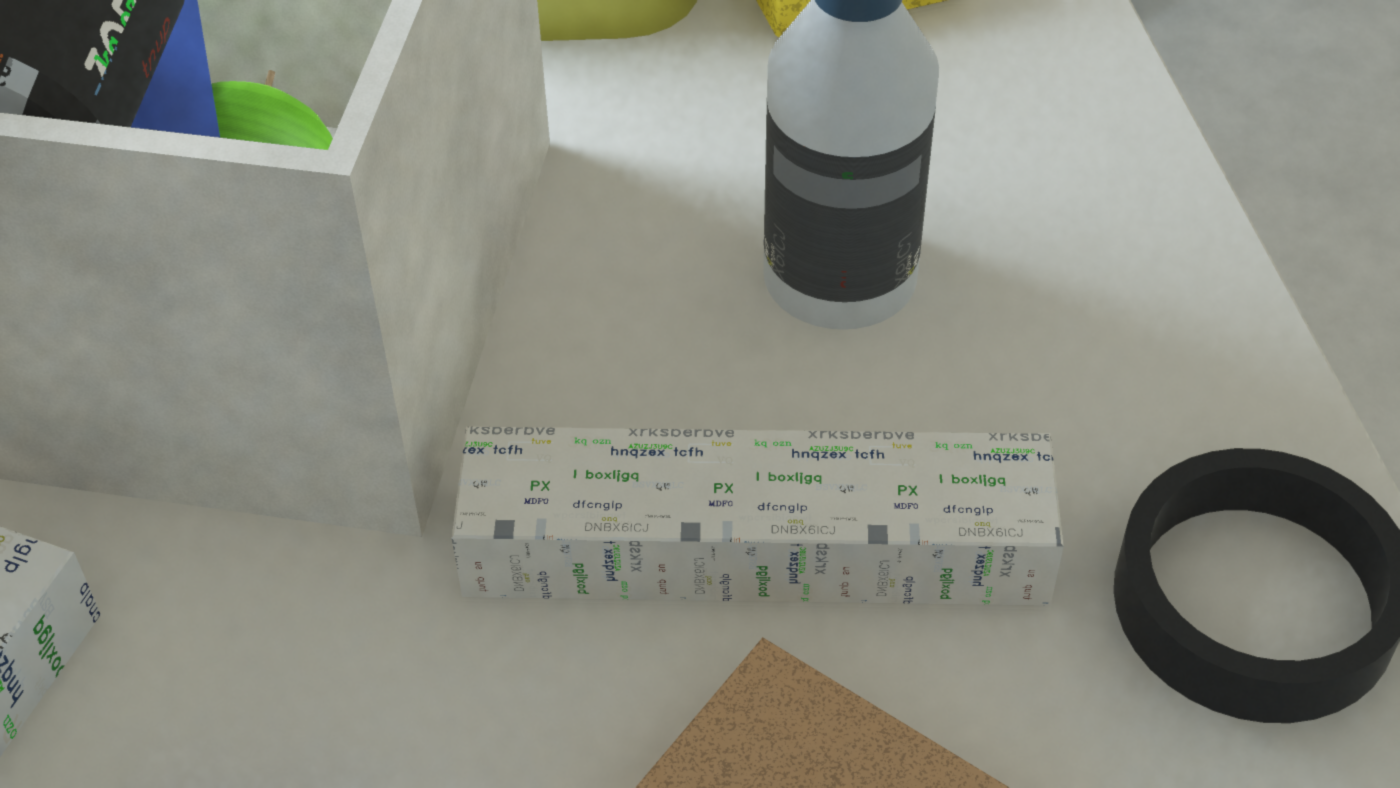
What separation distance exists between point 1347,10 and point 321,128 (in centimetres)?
154.2

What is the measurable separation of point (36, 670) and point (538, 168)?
0.918 feet

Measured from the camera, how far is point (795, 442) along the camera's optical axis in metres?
0.66

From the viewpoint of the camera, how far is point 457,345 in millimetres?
695

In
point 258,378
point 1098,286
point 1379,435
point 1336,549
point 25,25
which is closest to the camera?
point 25,25

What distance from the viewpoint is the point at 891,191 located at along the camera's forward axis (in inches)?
27.09

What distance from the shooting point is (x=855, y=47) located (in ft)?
2.14

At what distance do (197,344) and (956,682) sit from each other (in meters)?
0.26

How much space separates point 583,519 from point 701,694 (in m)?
0.07

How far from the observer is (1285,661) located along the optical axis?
615 millimetres

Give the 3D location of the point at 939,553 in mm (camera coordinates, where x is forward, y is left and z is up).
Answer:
(636, -77, -51)

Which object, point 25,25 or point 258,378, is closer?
point 25,25

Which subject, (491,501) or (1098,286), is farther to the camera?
(1098,286)

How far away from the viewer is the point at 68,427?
0.67 meters

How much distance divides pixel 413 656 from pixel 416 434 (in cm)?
7.3

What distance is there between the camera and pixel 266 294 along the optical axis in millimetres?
594

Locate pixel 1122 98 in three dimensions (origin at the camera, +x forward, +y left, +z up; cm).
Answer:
(81.9, -17.4, 12.2)

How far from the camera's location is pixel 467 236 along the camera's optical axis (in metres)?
0.69

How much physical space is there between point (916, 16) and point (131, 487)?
38.7 centimetres

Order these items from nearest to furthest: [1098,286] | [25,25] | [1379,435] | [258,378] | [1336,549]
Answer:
[25,25], [258,378], [1336,549], [1098,286], [1379,435]

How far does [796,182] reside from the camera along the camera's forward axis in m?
0.69

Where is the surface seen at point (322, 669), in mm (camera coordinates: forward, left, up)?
(645, 123, -90)
